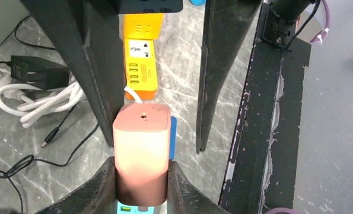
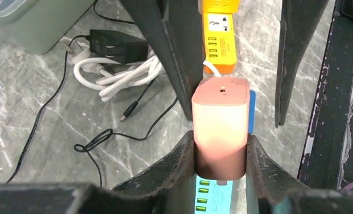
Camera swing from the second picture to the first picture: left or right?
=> Right
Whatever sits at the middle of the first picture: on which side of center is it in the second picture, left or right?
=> Right
